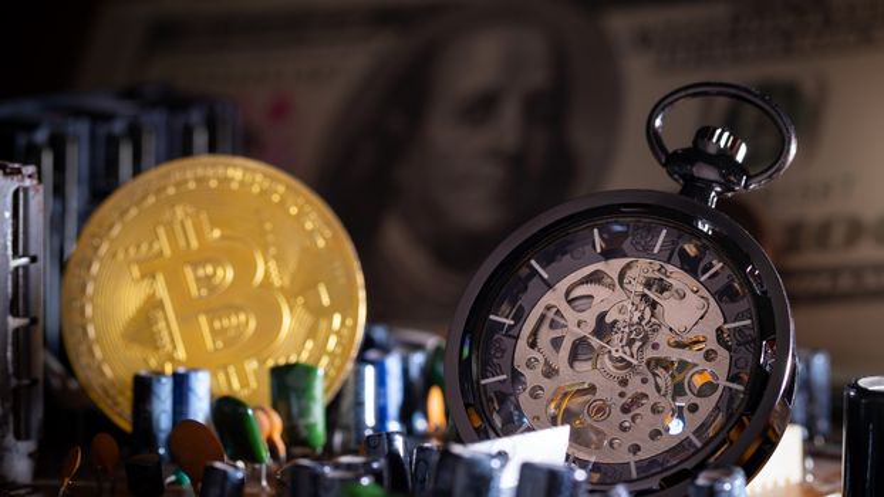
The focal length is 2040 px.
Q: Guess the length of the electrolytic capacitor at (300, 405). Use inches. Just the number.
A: 0.5
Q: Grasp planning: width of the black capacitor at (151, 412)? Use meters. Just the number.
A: 0.005
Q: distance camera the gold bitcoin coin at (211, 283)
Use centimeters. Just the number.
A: 28.5
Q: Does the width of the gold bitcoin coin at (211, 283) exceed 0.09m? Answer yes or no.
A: No.
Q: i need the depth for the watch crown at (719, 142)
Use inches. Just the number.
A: 9.4
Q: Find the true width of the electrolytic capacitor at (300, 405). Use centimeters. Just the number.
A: 0.6
